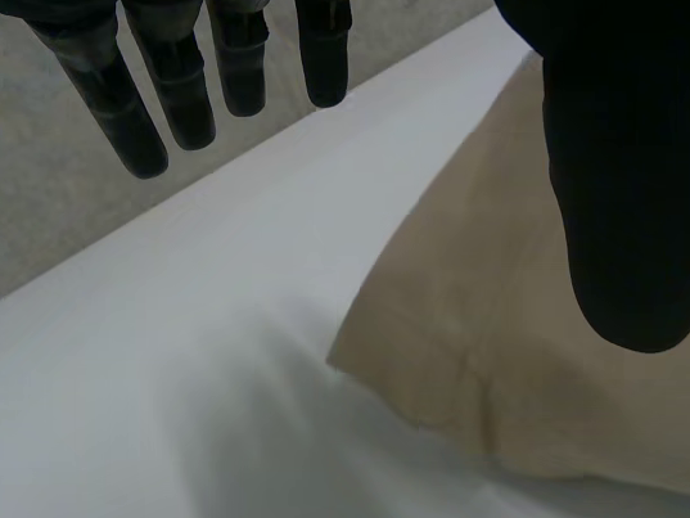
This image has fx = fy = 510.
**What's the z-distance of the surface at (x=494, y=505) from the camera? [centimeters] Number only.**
16

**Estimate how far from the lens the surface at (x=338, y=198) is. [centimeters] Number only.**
42

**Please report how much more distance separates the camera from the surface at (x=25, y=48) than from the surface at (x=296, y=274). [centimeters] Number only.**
17

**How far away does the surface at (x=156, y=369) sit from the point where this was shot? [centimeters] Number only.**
31

